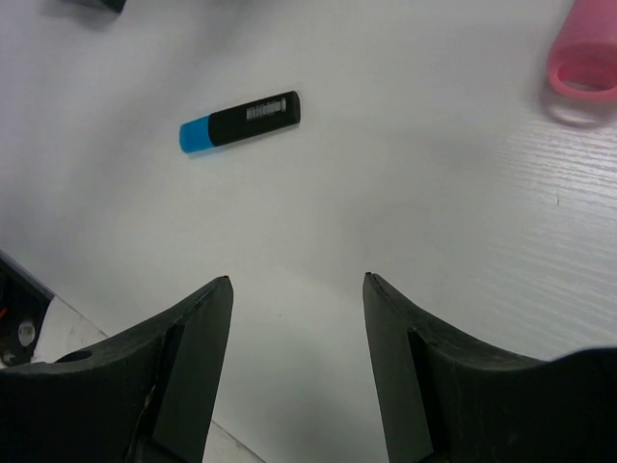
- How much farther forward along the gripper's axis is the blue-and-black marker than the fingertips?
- 16.4 cm.
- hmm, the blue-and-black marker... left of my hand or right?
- Left.
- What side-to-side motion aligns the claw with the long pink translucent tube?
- 12.5 cm to the right.
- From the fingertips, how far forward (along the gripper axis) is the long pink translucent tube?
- 8.5 cm.
